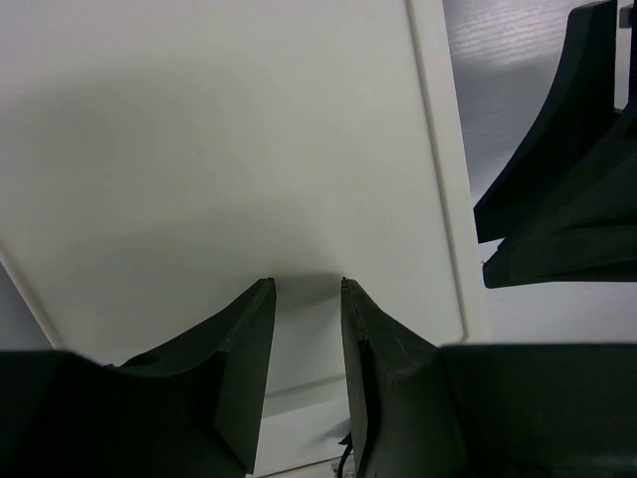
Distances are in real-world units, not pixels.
How far is the spot at 175,263 away from the spot at 567,106? No need to be exact.

Somewhere around 187 mm.

How far is the spot at 467,119 away from the spot at 14,297? No need to be exact.

Somewhere around 396 mm.

How far is the spot at 572,114 away from the spot at 218,152? No need to be exact.

Somewhere around 164 mm.

Which is the closer of the two, the spot at 572,114 or the spot at 218,152?

The spot at 218,152 is nearer.

What distance separates the spot at 467,119 from the camera? No need to be exact.

Approximately 289 mm.

So how much further back is the spot at 14,297 than the spot at 402,26, then? No need to be exact.

Roughly 205 mm farther from the camera.

How far off is the spot at 567,106 from whoever took this picture? No need to be exact.

181 mm.

